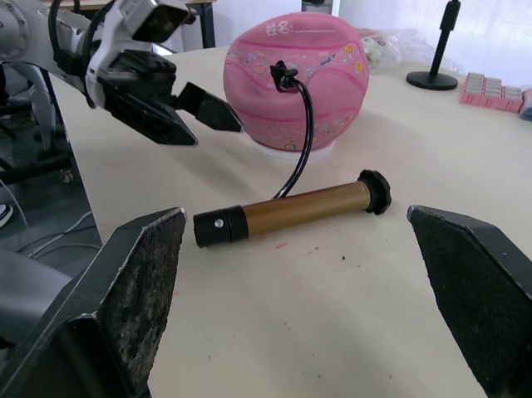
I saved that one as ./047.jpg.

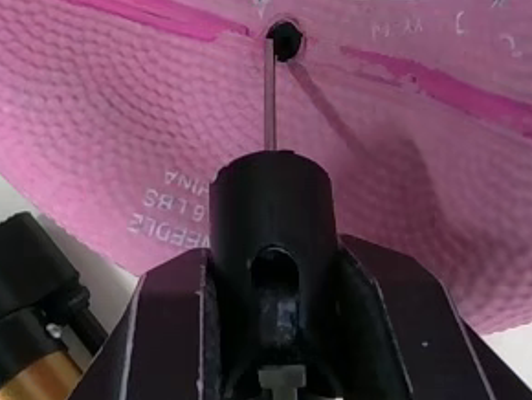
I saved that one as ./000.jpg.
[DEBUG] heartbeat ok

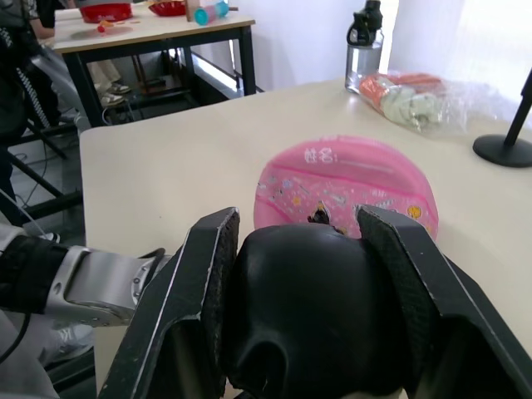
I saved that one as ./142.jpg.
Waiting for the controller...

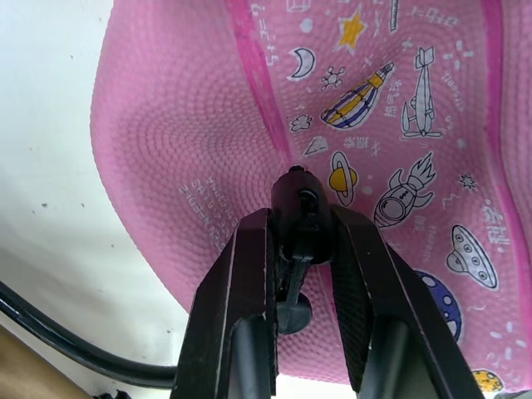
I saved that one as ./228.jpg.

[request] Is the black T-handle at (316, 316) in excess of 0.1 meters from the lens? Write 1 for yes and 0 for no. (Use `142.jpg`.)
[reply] 0
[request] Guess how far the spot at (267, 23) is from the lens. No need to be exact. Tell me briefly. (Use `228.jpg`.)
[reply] Looks like 0.07 meters.
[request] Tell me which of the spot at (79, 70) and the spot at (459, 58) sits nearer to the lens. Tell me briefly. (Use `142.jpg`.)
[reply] Pretty sure it's the spot at (459, 58).
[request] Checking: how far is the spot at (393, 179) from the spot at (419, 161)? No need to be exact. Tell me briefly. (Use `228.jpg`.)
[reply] Straight line: 0.01 meters.
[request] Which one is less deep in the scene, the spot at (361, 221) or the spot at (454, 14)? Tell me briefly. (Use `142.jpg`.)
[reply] I'd say the spot at (361, 221).
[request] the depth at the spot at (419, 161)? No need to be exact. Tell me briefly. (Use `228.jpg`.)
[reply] 0.10 meters from the camera.
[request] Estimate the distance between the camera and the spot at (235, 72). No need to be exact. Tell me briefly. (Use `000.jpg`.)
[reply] Close to 0.13 meters.
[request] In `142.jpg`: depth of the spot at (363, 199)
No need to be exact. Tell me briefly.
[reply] The spot at (363, 199) sits about 0.30 meters away.
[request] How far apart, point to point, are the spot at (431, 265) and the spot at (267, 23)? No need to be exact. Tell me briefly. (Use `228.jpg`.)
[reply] Around 0.08 meters.
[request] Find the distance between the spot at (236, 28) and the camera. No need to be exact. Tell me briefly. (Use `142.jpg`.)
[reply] About 1.32 meters from the camera.
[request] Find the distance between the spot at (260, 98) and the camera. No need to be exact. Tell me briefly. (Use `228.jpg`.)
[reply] Close to 0.09 meters.
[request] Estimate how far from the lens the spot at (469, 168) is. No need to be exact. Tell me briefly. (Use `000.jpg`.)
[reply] 0.11 meters or so.
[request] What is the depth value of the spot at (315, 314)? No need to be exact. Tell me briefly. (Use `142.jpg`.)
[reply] I'd say 0.06 meters.
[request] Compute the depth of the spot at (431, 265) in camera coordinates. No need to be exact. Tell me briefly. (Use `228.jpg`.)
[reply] About 0.10 meters from the camera.
